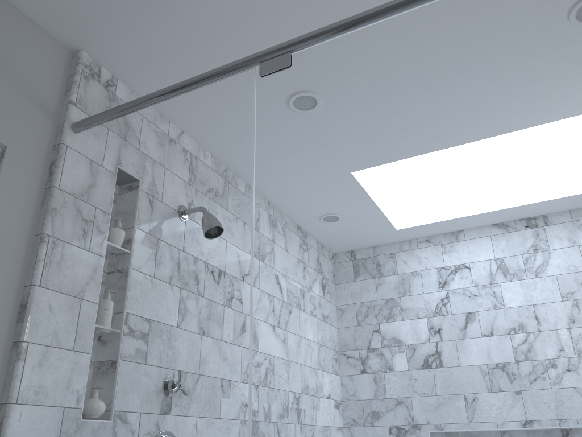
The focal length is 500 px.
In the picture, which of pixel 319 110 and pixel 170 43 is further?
pixel 319 110

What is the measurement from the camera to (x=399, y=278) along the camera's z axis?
19.3 ft

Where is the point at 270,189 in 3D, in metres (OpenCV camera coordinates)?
(-0.24, -0.35, 5.98)

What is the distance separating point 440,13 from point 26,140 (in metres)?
4.67

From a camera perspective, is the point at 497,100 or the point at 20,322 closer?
the point at 20,322

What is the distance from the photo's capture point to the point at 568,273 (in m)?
5.15

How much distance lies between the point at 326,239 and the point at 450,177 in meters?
1.68

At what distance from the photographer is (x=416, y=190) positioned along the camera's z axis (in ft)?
20.4

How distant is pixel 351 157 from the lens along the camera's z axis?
18.7 ft

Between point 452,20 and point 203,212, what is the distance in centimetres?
324

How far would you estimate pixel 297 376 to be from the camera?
4984 mm

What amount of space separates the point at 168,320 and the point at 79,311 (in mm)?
793

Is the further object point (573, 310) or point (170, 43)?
point (573, 310)

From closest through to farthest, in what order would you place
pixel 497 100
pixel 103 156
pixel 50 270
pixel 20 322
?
pixel 20 322 < pixel 50 270 < pixel 497 100 < pixel 103 156

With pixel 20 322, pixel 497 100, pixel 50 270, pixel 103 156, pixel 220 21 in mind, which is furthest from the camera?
pixel 103 156

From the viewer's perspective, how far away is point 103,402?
4.06m

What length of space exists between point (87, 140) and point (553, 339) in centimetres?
526

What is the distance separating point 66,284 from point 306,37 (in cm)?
412

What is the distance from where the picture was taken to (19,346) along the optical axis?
139cm

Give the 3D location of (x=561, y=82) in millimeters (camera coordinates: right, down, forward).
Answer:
(2645, -1324, 4922)

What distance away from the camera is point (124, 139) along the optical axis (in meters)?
5.69

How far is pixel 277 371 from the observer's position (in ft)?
16.0

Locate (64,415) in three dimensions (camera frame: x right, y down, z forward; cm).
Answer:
(-177, 154, 395)
